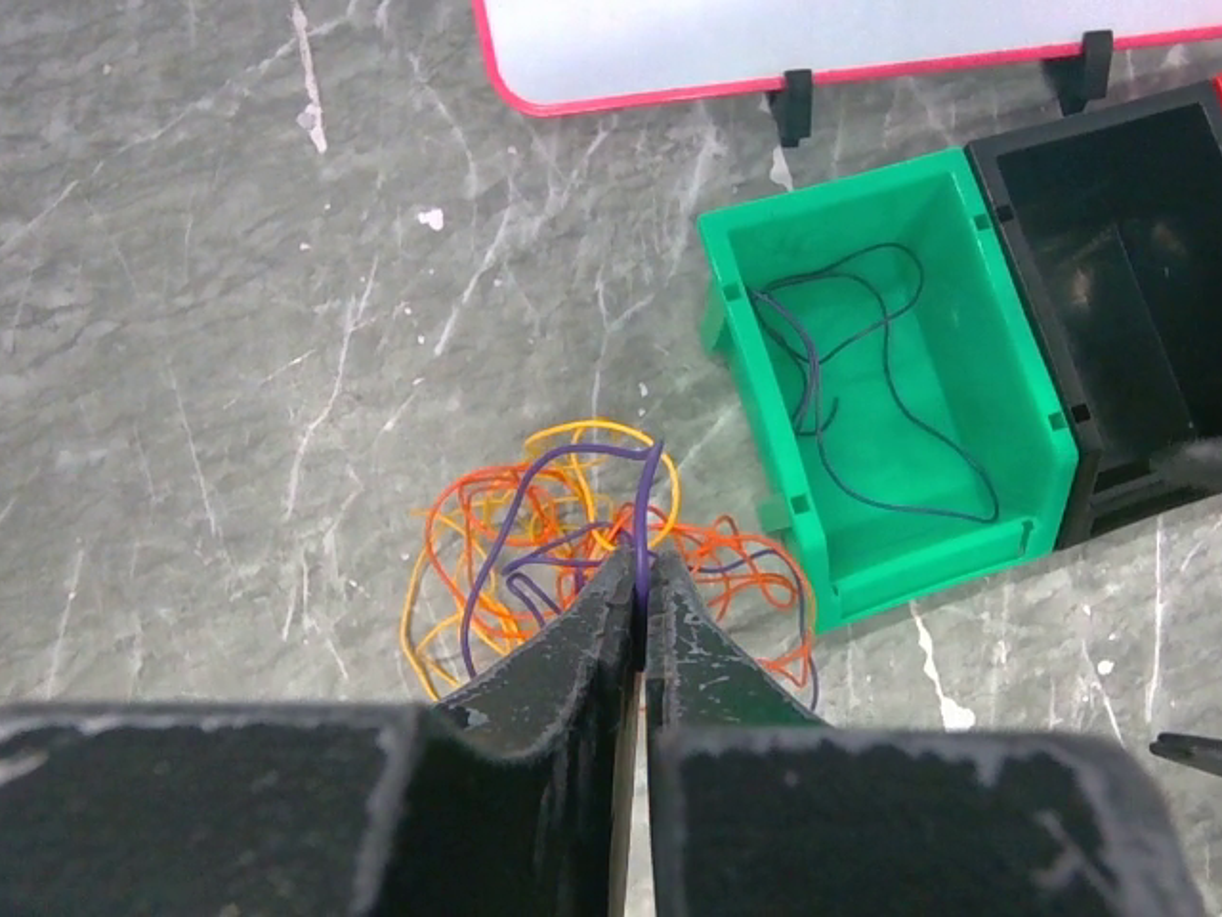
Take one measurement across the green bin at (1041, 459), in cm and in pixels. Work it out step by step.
Real size ≈ 18.3 cm
Edges: (817, 186), (957, 583)
Size in pixels = √((957 - 817)² + (583 - 186)²) = 421 px
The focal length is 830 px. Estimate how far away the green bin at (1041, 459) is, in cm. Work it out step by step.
Depth = focal length × real size / size in pixels = 830 × 18.3 / 421 = 36.1 cm
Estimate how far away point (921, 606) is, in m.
0.400
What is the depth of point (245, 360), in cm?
39.4
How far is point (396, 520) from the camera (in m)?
0.389
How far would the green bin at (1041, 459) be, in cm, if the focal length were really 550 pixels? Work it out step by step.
Depth = focal length × real size / size in pixels = 550 × 18.3 / 421 = 23.9 cm
